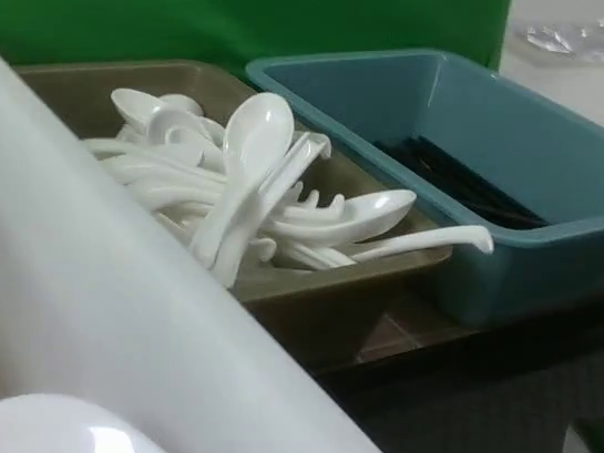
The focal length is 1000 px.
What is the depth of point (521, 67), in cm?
119.3
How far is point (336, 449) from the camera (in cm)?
30.5
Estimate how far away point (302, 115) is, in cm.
72.4
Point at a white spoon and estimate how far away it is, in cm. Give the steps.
Position in the image: (471, 234)
Endpoints: (345, 248), (491, 238)
Size in the image = sqrt((491 - 345)**2 + (248 - 238)**2) = 146 px
Actual size ~ 8.0 cm
Depth = focal length * actual size / size in the image = 1000 * 8.0 / 146 = 54.8 cm
